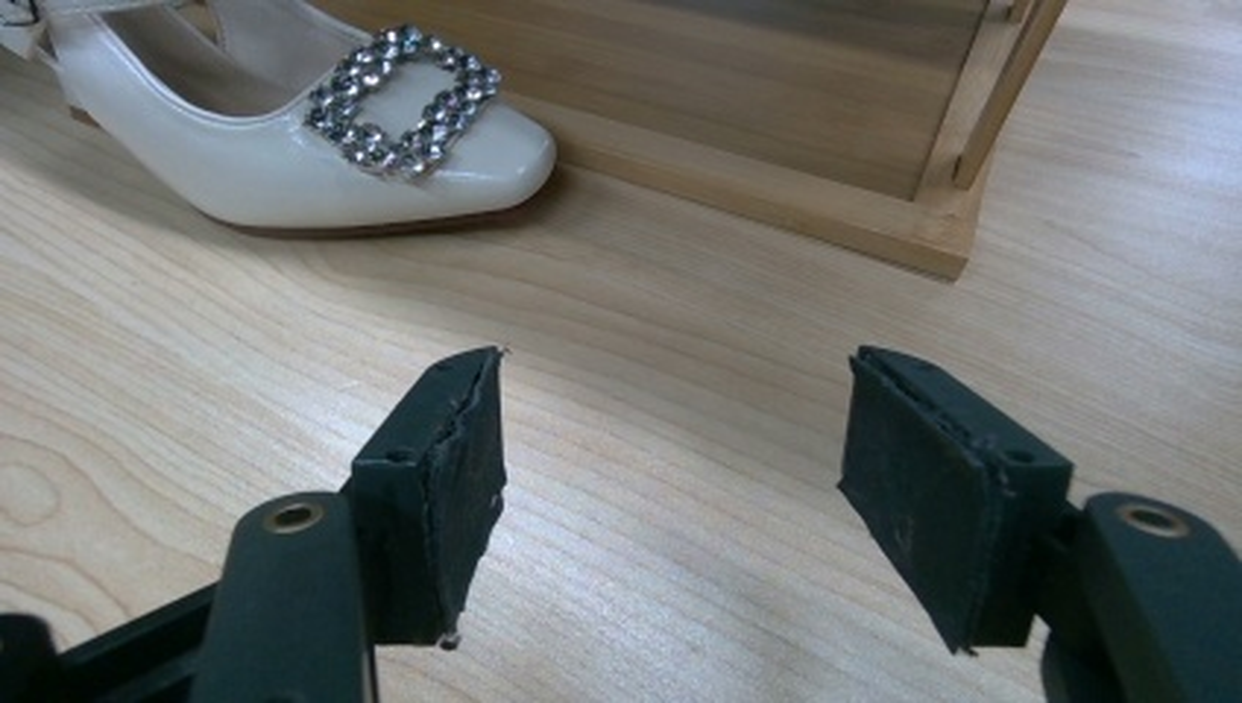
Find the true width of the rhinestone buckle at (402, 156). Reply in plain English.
Around 4.1 cm, I'd say.
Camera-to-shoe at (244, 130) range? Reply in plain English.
Close to 18.0 cm.
